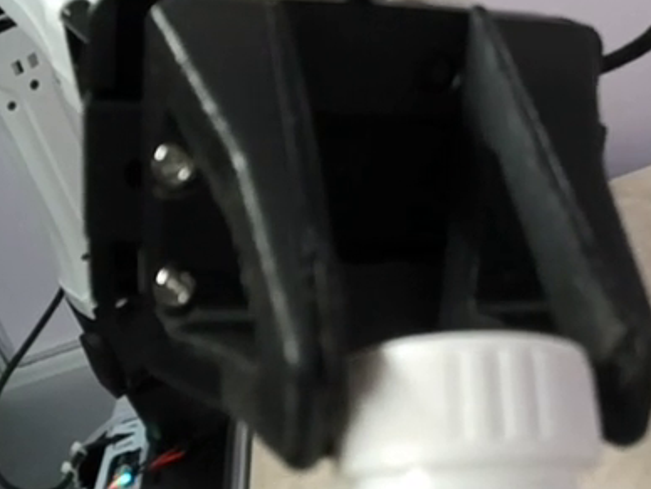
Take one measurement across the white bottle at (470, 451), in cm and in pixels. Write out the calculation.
Real size ≈ 2.7 cm
Edge pixels: (339, 451), (599, 451)
Apparent size = 599 - 339 = 260 px
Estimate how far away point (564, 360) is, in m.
0.088
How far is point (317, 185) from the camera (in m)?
0.100
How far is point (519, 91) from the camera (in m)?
0.127
